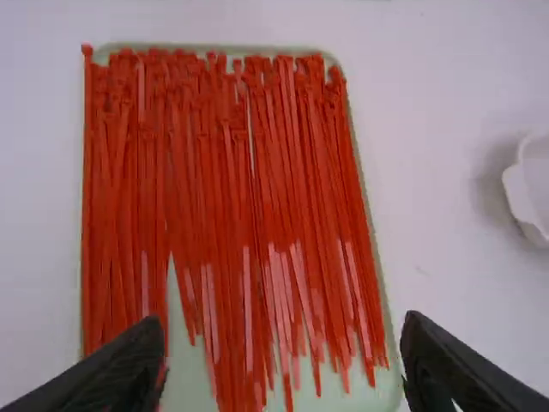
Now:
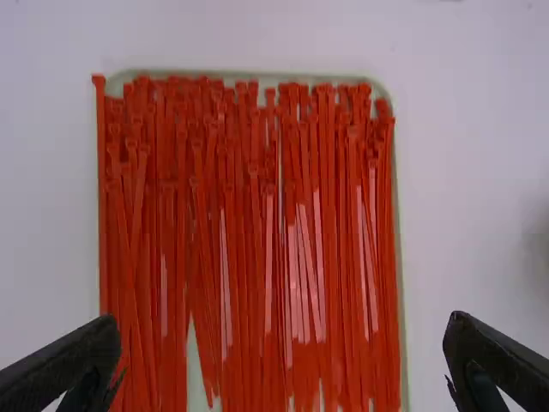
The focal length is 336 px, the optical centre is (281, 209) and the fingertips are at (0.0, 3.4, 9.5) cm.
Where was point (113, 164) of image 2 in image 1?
[99, 113]
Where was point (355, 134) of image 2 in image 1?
[313, 92]
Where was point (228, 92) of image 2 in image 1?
[200, 61]
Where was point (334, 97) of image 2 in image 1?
[291, 64]
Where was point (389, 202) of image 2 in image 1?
[349, 144]
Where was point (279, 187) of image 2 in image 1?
[249, 135]
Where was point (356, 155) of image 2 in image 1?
[315, 108]
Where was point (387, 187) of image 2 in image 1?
[345, 130]
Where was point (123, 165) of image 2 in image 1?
[108, 114]
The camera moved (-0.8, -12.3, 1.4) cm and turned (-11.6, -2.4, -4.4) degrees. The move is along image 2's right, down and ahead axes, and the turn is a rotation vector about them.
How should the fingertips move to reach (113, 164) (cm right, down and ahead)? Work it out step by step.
Match in image 1: (99, 113)
Lens distortion: small
Corrected for the turn = (99, 113) rotated by (11.6, 2.4, 4.4) degrees = (113, 22)
Parallax in y = 22 - 164 = -142 px
Pixels from centre = 22 - 209 = -187 px
Depth = (focal length * move down - pixels from centre * move ahead) / parallax = (336 * (-12.3) - (-187) * 1.4) / (-142) = (-4132.8 - (-261.8)) / (-142) = -3871 / (-142) = 27.3 cm
Right of the camera ~ -13.8 cm
Down from the camera ~ -3.7 cm
From the fingertips = (right, down, depth) - fingertips = (-13.8, -3.7, 27.3) - (0.0, 3.4, 9.5) = (-13.8, -7.1, 17.8) cm
Between the fingers? no
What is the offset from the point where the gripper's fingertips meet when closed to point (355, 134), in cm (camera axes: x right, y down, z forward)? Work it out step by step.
Match in image 1: (313, 92)
Lens distortion: small
Corrected for the turn = (313, 92) rotated by (11.6, 2.4, 4.4) degrees = (344, 12)
Parallax in y = 12 - 134 = -122 px
Pixels from centre = 12 - 209 = -197 px
Depth = (focal length * move down - pixels from centre * move ahead) / parallax = (336 * (-12.3) - (-197) * 1.4) / (-122) = (-4132.8 - (-275.8)) / (-122) = -3857 / (-122) = 31.6 cm
Right of the camera = (x - centre x) * depth / focal length = (355 - 281) * 31.6 / 336 = 7.0 cm
Down from the camera = (y - centre y) * depth / focal length = (134 - 209) * 31.6 / 336 = -7.1 cm
From the fingertips = (right, down, depth) - fingertips = (7.0, -7.1, 31.6) - (0.0, 3.4, 9.5) = (7.0, -10.5, 22.1) cm
Between the fingers? no
